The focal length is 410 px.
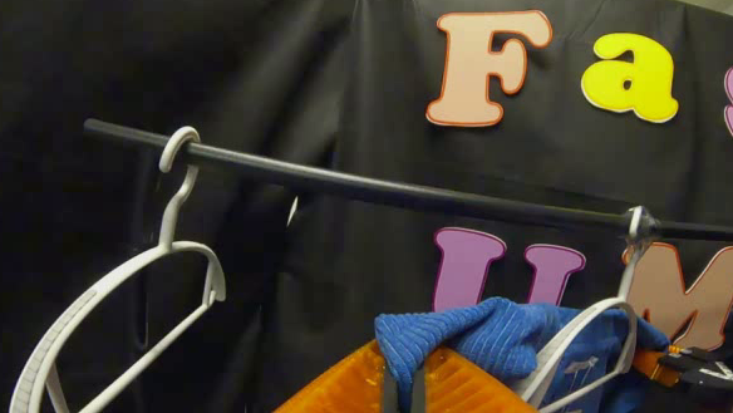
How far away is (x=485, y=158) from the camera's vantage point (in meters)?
0.797

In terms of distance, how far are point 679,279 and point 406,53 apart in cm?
86.4

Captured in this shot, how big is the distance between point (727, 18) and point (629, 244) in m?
0.968

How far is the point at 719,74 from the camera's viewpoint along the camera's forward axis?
0.615 metres

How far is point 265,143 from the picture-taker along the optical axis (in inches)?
30.18

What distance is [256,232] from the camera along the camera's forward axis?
32.37 inches

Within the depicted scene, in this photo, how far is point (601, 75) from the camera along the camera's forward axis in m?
0.721

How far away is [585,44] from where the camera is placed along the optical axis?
0.745 meters

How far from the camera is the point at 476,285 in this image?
0.799 m

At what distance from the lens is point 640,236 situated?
0.892 ft

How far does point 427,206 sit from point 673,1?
101.6cm

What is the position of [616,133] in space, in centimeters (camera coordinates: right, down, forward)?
(51.8, -15.6, 70.3)

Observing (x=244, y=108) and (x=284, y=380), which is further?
(x=284, y=380)

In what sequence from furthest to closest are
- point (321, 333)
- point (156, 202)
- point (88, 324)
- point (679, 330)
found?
point (321, 333) → point (679, 330) → point (88, 324) → point (156, 202)

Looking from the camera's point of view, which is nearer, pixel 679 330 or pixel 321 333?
pixel 679 330

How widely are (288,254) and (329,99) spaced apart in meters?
0.428

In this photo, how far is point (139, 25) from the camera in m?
0.448

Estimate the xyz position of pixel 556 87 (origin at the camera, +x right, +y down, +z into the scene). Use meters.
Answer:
(0.410, -0.283, 0.759)

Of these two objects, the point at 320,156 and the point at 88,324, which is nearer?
the point at 88,324

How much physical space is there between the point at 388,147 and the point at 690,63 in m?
0.765

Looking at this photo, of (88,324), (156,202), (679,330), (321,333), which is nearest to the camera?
(156,202)

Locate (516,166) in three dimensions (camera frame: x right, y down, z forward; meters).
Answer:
(0.304, -0.088, 0.772)

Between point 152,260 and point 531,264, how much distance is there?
71.3cm
